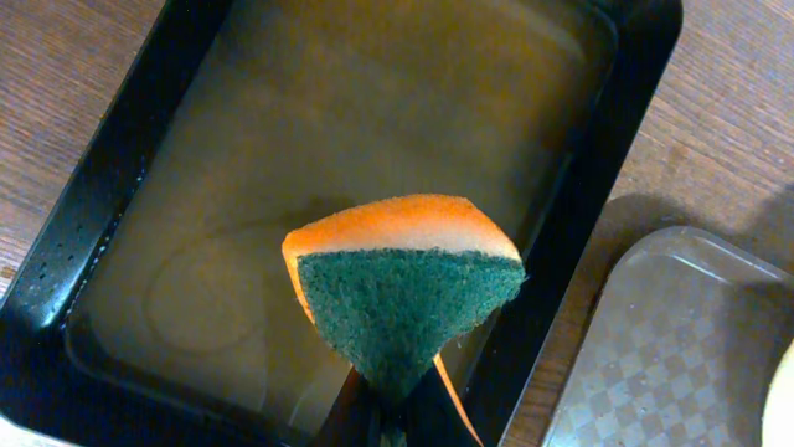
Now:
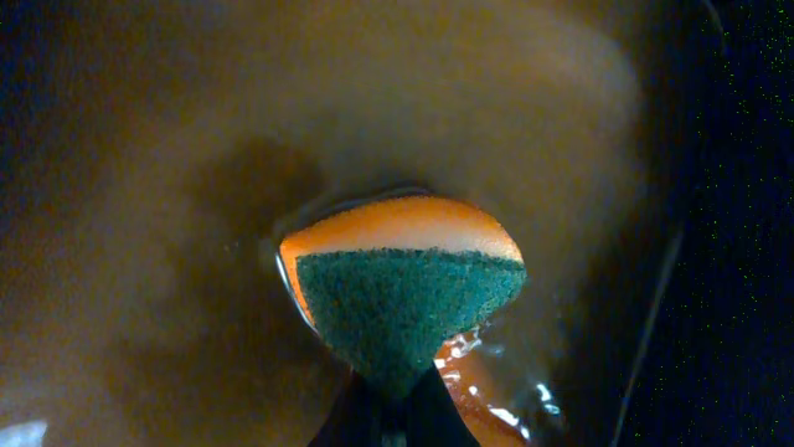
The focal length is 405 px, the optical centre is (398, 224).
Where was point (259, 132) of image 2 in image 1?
[370, 58]
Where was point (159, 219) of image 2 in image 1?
[317, 92]
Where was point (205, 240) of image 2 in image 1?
[337, 106]
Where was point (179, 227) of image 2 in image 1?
[326, 98]
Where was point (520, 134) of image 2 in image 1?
[502, 82]
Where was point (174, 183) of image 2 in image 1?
[326, 76]
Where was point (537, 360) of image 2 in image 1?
[494, 202]
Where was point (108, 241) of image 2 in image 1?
[292, 98]
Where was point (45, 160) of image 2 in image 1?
[270, 55]
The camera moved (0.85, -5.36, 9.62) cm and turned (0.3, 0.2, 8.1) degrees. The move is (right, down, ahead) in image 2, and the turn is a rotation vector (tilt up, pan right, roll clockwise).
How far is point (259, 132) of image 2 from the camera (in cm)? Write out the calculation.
Same point in image 1: (370, 58)
Lens distortion: small
Without the rotation = (370, 58) rotated by (-0.3, -0.2, -8.1) degrees = (346, 66)
Shift in x = 346 − 259 = 87 px
Pixels from centre = 346 − 398 = -52 px
Depth = (focal length × move right − pixels from centre × move ahead) ÷ shift = (405 × 0.85 − (-52) × 9.62) ÷ 87 = (344.25 − (-500.24)) ÷ 87 = 844.49 ÷ 87 = 9.7 cm
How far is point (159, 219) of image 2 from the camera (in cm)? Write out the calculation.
Same point in image 1: (317, 92)
Lens distortion: small
Without the rotation = (317, 92) rotated by (-0.3, -0.2, -8.1) degrees = (298, 107)
Shift in x = 298 − 159 = 139 px
Pixels from centre = 298 − 398 = -100 px
Depth = (focal length × move right − pixels from centre × move ahead) ÷ shift = (405 × 0.85 − (-100) × 9.62) ÷ 139 = (344.25 − (-962)) ÷ 139 = 1306.25 ÷ 139 = 9.4 cm
